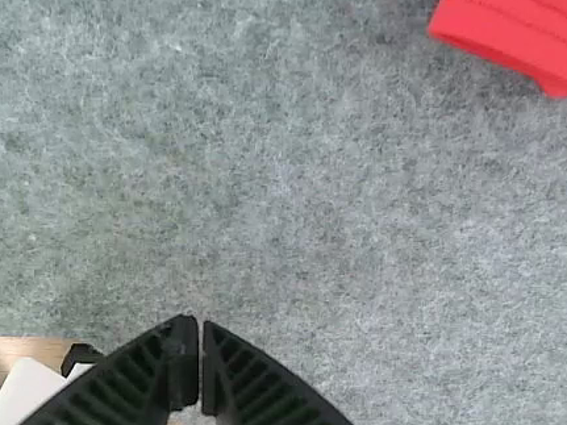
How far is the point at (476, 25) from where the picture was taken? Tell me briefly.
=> The point at (476, 25) sits 169 millimeters from the camera.
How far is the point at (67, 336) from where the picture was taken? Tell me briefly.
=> The point at (67, 336) sits 224 millimeters from the camera.
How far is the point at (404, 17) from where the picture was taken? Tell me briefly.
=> The point at (404, 17) sits 198 millimeters from the camera.
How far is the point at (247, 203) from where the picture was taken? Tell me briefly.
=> The point at (247, 203) sits 214 millimeters from the camera.
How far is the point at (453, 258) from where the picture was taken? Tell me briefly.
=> The point at (453, 258) sits 230 millimeters from the camera.
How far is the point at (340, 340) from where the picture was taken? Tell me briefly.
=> The point at (340, 340) sits 238 millimeters from the camera.
